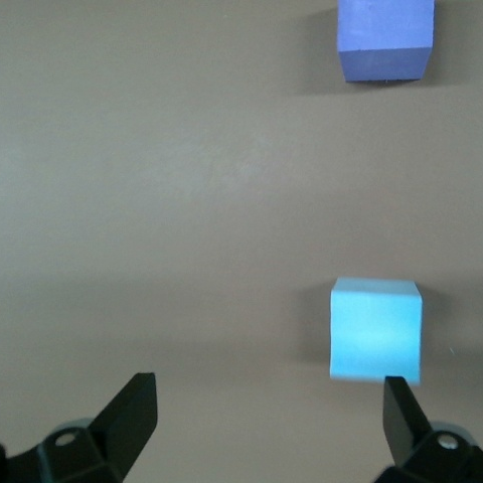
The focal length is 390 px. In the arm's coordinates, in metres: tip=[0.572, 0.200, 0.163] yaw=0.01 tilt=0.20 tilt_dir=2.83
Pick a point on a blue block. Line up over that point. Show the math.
Blue block: at (384, 35)
Where the gripper would land: (323, 303)
Offset right in the image ~ 0.050 m
Offset up in the image ~ 0.187 m
Image right, in the arm's axes = (cos(yaw), sin(yaw)) = (cos(0.01), sin(0.01)) = (1.000, 0.010)
Image up, in the arm's axes = (-sin(yaw), cos(yaw)) = (-0.010, 1.000)
Move = offset right * image right + offset up * image up = 0.050 * (1.000, 0.010) + 0.187 * (-0.010, 1.000) = (0.048, 0.188) m
Goal = tip + move = (0.572, 0.200) + (0.048, 0.188) = (0.620, 0.388) m
Length of the move = sqrt(0.048**2 + 0.188**2) = 0.194 m
Lined up to begin with (within 0.02 m)? 0.194 >= 0.02, so no
